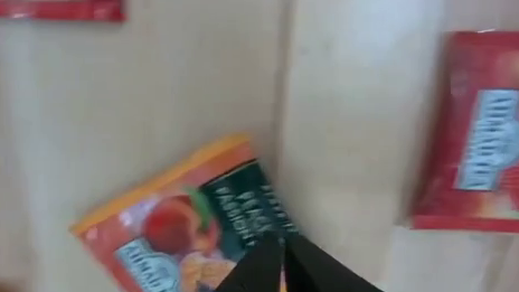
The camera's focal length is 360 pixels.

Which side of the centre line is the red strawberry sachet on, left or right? right
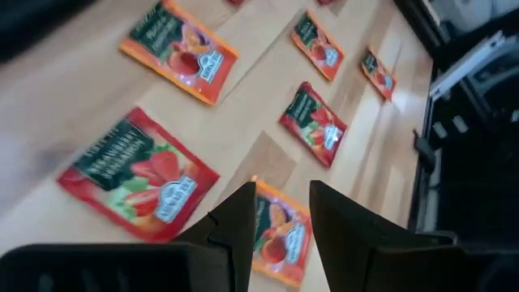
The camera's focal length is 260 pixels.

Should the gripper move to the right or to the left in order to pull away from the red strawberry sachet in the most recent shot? right
